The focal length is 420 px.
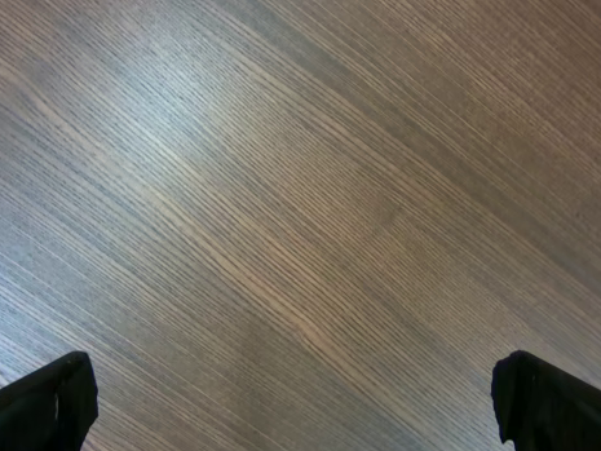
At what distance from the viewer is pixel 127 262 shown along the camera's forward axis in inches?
9.56

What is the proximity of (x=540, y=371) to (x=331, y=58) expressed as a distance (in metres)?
0.216

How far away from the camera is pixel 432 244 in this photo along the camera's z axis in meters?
0.260

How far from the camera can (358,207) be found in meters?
0.255

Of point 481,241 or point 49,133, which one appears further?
point 481,241

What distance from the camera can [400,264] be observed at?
0.846 feet

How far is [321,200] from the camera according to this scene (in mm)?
253

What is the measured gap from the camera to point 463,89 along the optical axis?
26.0 cm

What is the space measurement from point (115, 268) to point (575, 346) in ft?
0.960

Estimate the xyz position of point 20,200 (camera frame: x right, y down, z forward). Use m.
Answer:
(-0.159, -0.014, 0.237)

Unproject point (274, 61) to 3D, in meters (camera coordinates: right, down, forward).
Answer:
(-0.015, -0.097, 0.249)

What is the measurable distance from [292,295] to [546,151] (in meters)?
0.185

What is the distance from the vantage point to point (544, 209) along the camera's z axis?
26.6 centimetres

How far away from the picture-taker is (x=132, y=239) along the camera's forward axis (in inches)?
9.56

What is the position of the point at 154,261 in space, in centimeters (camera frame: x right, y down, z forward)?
(-8.5, 2.1, 24.4)

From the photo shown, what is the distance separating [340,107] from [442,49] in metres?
0.075

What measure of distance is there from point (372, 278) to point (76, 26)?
22.6cm

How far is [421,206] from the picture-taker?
25.9 centimetres

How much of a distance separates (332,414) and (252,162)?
160 millimetres

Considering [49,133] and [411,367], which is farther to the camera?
[411,367]
